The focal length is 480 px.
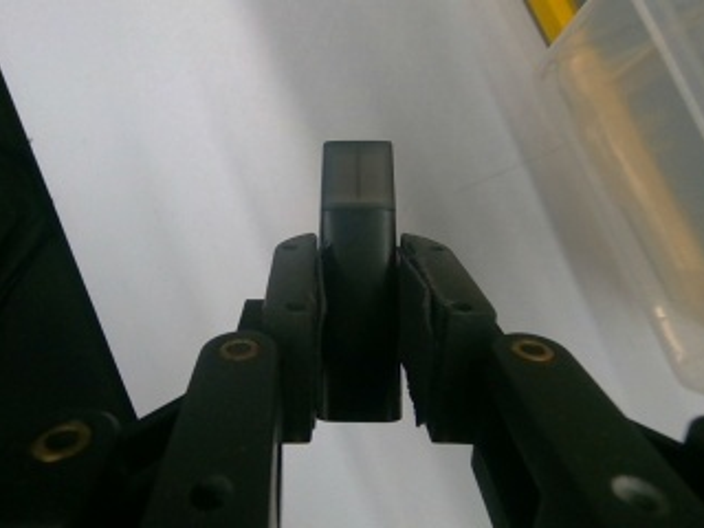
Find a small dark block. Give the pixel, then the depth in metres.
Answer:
(359, 273), 0.101 metres

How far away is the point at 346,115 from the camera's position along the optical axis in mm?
272

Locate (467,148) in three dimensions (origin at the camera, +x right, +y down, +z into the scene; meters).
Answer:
(0.065, -0.065, 0.275)

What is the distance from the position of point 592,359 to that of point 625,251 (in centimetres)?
6.3

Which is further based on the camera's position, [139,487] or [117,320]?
[117,320]

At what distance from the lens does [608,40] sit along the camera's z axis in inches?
9.66

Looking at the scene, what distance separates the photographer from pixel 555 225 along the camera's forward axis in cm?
27.5

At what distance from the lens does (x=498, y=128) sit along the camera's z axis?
277mm

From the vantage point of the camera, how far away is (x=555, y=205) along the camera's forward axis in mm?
276

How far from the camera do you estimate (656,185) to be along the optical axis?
25.4cm

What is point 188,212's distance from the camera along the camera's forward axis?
0.261 meters

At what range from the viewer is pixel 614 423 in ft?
0.193

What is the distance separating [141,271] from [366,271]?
196mm

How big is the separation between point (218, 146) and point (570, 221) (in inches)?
7.96

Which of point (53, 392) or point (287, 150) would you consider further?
point (53, 392)

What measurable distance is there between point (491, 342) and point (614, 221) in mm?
240

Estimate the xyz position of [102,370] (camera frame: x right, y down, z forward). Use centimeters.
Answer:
(-17.2, 7.3, 31.7)

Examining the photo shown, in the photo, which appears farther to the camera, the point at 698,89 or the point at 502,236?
the point at 502,236
